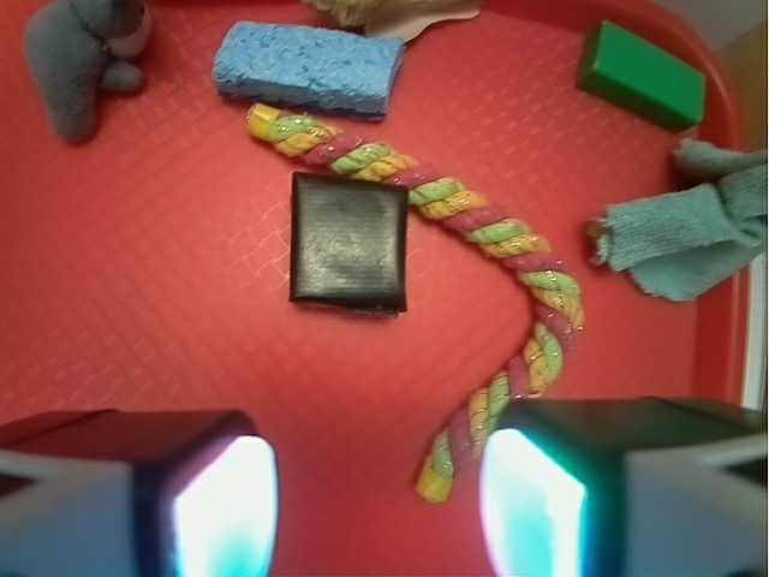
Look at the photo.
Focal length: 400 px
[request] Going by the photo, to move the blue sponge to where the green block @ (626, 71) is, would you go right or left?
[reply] right
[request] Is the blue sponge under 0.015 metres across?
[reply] Nope.
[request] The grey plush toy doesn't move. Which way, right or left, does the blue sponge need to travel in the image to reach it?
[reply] left
